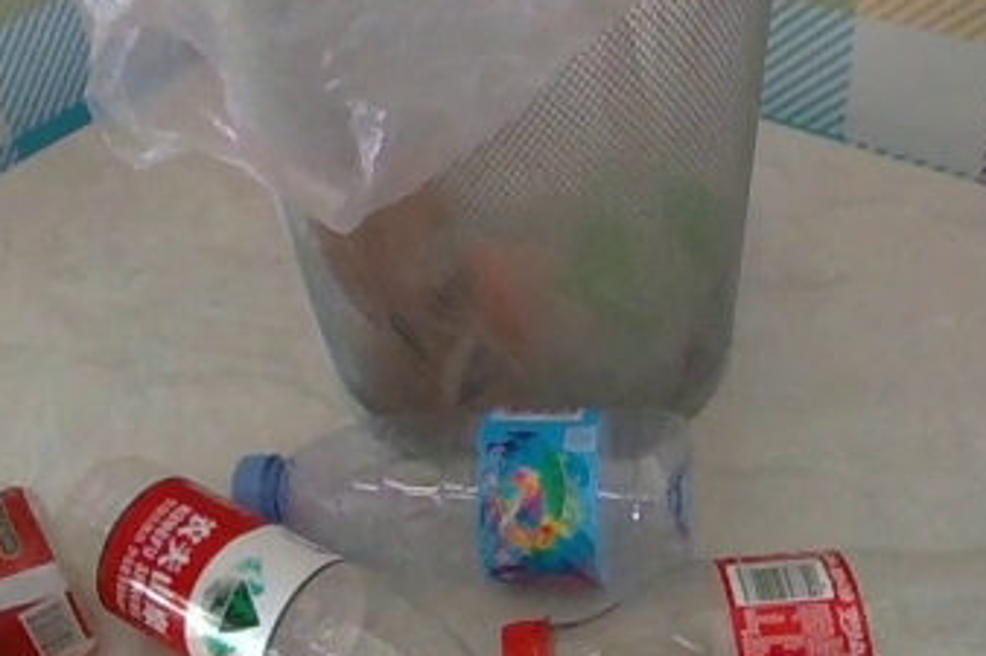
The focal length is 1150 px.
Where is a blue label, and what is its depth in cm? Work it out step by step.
Position in the image: (538, 459)
Edge pixels: (541, 415), (541, 578)
Size in the image = 578 − 415 = 163 px
Actual size ≈ 6.3 cm
Distance = focal length × actual size ÷ size in the image = 1150 × 6.3 ÷ 163 = 44.4 cm
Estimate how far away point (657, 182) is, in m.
0.435
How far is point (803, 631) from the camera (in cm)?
38.5
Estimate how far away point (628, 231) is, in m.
0.437
